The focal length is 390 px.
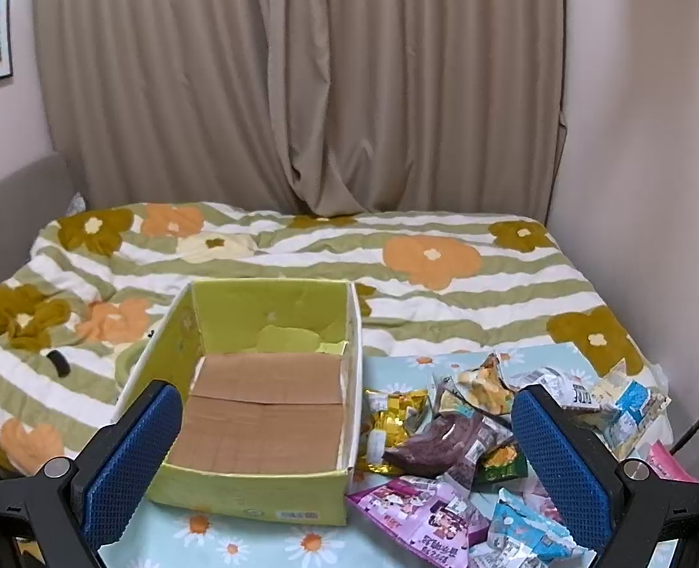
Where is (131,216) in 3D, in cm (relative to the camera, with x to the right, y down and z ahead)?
(-81.0, -24.6, 128.1)

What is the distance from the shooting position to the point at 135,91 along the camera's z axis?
1.277 meters

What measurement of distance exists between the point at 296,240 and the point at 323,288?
77.2cm

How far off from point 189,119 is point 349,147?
0.669m

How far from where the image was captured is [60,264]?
1009 millimetres

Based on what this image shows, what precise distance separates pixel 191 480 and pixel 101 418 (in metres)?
0.577

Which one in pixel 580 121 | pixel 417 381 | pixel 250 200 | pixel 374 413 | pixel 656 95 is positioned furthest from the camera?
pixel 250 200

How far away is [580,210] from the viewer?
128.7cm

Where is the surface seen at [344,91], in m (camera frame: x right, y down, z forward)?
(-0.020, -0.701, 1.316)

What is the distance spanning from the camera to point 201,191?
158.4 cm

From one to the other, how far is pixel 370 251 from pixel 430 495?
936 mm

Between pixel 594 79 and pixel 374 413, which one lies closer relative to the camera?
pixel 374 413

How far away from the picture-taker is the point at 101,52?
1.148 m

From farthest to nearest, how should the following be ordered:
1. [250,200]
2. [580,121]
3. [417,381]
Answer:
[250,200] → [580,121] → [417,381]

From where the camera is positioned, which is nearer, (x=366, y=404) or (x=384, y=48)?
(x=366, y=404)

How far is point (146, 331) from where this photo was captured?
96.1 centimetres

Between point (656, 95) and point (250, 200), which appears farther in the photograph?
point (250, 200)

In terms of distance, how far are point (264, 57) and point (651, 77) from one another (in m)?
1.322

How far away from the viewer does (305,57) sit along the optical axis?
1189 millimetres

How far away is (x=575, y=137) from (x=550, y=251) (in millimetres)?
493

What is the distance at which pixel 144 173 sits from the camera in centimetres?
149.2

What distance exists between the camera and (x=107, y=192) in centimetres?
148.2

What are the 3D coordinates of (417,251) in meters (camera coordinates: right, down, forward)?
(0.211, -0.100, 1.201)
